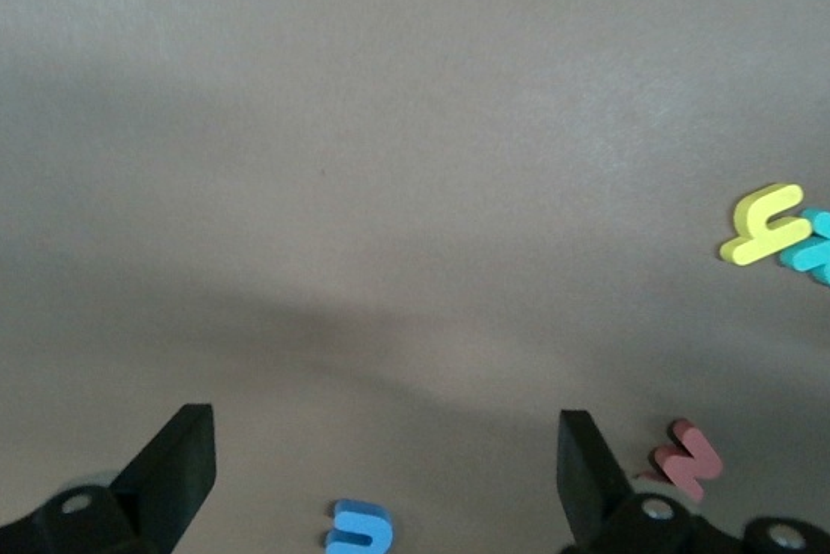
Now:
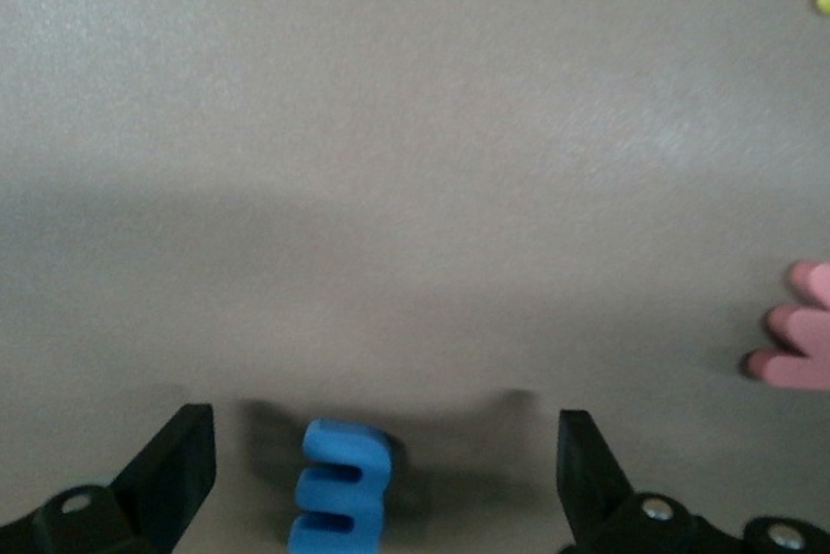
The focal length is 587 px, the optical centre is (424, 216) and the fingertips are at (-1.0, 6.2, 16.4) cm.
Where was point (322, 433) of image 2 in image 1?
[343, 512]
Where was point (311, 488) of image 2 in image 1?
[334, 547]
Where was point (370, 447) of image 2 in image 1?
[378, 523]
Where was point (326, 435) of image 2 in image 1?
[346, 513]
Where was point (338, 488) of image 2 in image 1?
[354, 548]
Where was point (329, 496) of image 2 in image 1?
[347, 553]
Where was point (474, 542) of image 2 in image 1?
out of view
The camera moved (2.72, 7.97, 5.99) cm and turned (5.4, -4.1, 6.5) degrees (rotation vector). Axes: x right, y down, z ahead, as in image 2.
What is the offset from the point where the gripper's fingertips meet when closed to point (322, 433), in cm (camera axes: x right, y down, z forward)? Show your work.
In image 1: (343, 512)
Lens distortion: small
Without the rotation = (343, 512) rotated by (-5.4, 4.1, -6.5) degrees = (421, 589)
Shift in y = 589 - 433 = 156 px
Pixels from centre = 589 - 216 = 373 px
Depth = (focal length * move down - pixels from centre * move ahead) / shift = (587 * 7.97 - 373 * 5.99) / 156 = (4678.39 - 2234.27) / 156 = 2444.12 / 156 = 15.7 cm
Right of the camera = (x - centre x) * depth / focal length = (322 - 424) * 15.7 / 587 = -2.7 cm
Down from the camera = (y - centre y) * depth / focal length = (433 - 216) * 15.7 / 587 = 5.8 cm
From the fingertips = (right, down, depth) - fingertips = (-2.7, 5.8, 15.7) - (-1.0, 6.2, 16.4) = (-1.7, -0.4, -0.7) cm
Between the fingers? yes
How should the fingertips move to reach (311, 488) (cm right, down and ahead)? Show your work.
In image 1: (334, 547)
Lens distortion: small
Without the rotation = (334, 547) rotated by (-5.4, 4.1, -6.5) degrees = (416, 628)
Shift in y = 628 - 488 = 140 px
Pixels from centre = 628 - 216 = 412 px
Depth = (focal length * move down - pixels from centre * move ahead) / shift = (587 * 7.97 - 412 * 5.99) / 140 = (4678.39 - 2467.88) / 140 = 2210.51 / 140 = 15.8 cm
Right of the camera = (x - centre x) * depth / focal length = (311 - 424) * 15.8 / 587 = -3.0 cm
Down from the camera = (y - centre y) * depth / focal length = (488 - 216) * 15.8 / 587 = 7.3 cm
From the fingertips = (right, down, depth) - fingertips = (-3.0, 7.3, 15.8) - (-1.0, 6.2, 16.4) = (-2.0, 1.1, -0.6) cm
Between the fingers? maybe
